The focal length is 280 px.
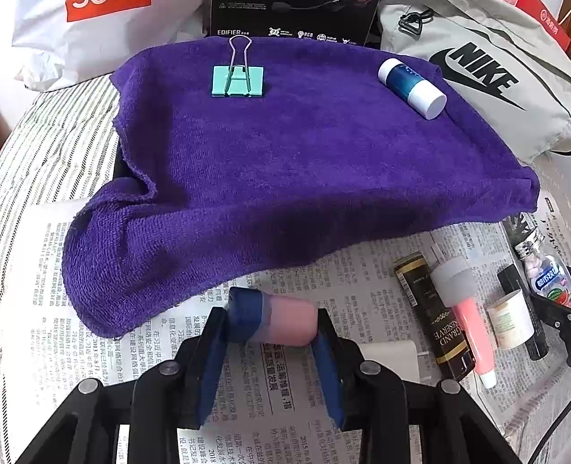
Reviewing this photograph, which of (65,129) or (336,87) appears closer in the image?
(65,129)

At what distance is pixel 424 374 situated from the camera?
120mm

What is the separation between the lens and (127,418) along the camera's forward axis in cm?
5.7

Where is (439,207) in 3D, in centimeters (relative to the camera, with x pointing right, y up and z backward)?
(9.5, 1.6, -14.9)

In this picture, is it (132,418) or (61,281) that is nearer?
(132,418)

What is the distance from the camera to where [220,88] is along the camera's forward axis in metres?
0.200

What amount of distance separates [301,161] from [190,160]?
72mm

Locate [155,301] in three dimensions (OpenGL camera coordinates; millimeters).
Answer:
(-61, -32, -115)

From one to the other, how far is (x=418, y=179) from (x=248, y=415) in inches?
7.50

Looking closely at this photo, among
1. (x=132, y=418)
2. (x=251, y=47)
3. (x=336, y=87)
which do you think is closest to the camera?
(x=132, y=418)

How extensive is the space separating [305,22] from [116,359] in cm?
39.0

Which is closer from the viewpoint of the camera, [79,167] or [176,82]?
[79,167]

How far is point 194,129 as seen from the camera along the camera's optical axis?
17.9 cm

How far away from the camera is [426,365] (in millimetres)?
123

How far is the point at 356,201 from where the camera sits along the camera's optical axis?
0.125 metres

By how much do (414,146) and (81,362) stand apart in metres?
0.277

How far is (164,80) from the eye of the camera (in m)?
0.194

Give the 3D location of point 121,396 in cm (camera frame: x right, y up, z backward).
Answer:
(-4.9, -5.0, -6.2)

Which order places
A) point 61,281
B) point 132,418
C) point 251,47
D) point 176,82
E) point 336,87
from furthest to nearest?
point 336,87, point 251,47, point 176,82, point 61,281, point 132,418

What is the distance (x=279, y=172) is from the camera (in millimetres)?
169

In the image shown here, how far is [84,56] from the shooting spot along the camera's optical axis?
7.27 inches

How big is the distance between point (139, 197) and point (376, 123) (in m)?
0.199

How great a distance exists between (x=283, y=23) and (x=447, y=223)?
0.301 meters
